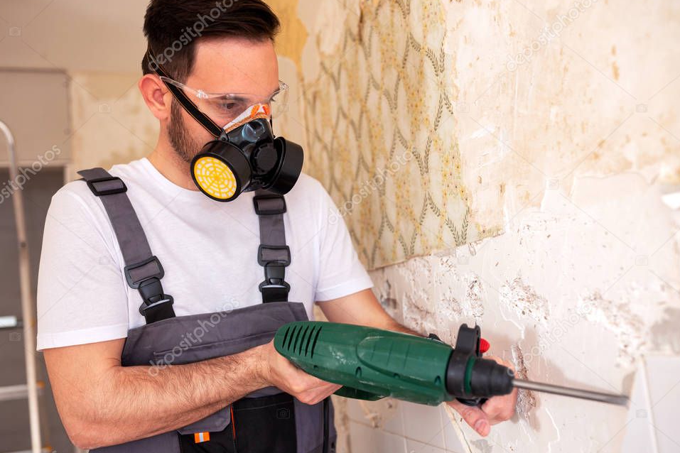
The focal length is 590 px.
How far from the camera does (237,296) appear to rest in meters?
1.33

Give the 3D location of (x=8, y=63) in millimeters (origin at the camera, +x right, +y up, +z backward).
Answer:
(-1834, 901, -3233)

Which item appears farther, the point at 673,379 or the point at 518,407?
the point at 518,407

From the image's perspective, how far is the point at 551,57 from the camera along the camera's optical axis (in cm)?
99

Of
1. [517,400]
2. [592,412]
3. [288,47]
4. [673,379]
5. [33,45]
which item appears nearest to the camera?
[673,379]

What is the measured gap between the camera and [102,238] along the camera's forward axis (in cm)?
119

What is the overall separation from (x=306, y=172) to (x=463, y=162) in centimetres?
127

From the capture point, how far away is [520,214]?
108cm

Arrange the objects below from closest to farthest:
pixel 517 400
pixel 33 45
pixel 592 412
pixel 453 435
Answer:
pixel 592 412, pixel 517 400, pixel 453 435, pixel 33 45

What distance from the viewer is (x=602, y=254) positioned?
909 millimetres

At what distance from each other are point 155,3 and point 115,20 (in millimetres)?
1961

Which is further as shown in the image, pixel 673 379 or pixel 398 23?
pixel 398 23

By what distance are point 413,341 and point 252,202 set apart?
0.65 metres

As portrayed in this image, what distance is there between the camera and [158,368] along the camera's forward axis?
1135mm

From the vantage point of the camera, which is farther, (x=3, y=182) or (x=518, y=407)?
(x=3, y=182)

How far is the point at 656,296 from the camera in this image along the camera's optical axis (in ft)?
2.68

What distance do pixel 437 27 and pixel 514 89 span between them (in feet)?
1.03

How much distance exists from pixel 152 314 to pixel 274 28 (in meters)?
0.71

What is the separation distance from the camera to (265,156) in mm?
1254

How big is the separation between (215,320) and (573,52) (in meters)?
0.85

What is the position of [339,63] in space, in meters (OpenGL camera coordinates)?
(0.00, 0.55, -1.97)

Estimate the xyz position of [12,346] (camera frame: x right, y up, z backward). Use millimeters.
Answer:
(-1900, -699, -3404)

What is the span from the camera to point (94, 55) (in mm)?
3320
